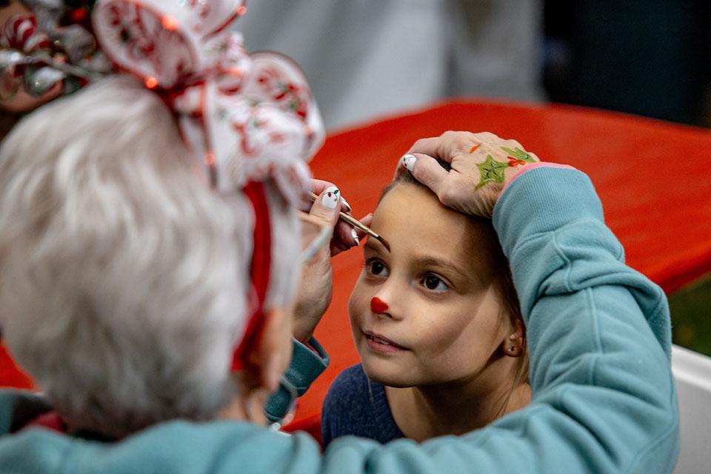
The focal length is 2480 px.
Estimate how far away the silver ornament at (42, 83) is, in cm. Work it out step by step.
Opposite edges: (24, 77), (65, 77)
Actual span: about 2.9 cm
Span in the image = 65 - 24 = 41 px
Depth = focal length * actual span / span in the image = 2480 * 2.9 / 41 = 175.4 cm
